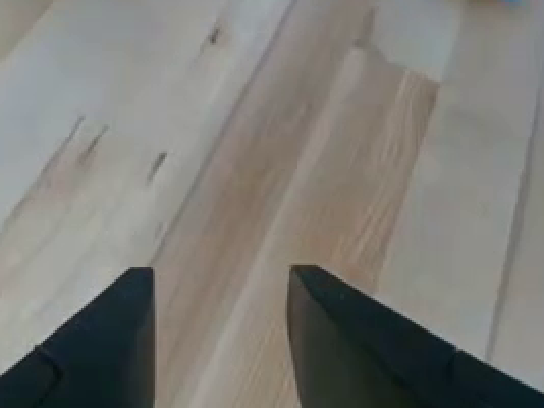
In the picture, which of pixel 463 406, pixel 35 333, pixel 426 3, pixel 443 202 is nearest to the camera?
pixel 463 406

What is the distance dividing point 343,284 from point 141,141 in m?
0.178

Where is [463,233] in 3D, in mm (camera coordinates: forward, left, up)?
(277, -74, -11)

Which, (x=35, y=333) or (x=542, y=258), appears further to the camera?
(x=542, y=258)

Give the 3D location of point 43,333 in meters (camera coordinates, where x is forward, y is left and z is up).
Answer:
(0.214, 0.077, -0.044)

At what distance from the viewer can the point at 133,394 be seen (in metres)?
0.075

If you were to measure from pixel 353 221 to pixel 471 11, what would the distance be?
15.1cm

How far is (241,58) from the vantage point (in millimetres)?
299

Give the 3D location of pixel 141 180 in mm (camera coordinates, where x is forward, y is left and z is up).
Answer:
(254, 51, 9)

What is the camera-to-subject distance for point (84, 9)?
293 millimetres

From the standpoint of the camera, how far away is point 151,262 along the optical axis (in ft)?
0.778

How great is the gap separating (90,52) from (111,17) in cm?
2.4

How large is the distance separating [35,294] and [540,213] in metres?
0.205

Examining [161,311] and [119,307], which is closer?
[119,307]

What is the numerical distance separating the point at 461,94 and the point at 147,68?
0.473 ft

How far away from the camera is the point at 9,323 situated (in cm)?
21.3

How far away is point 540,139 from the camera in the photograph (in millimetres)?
313

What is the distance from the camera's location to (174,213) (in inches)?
9.82

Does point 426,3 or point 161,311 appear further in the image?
point 426,3

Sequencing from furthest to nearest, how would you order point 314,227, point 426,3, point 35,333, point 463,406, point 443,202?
point 426,3, point 443,202, point 314,227, point 35,333, point 463,406

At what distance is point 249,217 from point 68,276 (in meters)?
0.073

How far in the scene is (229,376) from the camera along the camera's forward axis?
22.3cm

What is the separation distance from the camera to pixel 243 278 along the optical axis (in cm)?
24.3
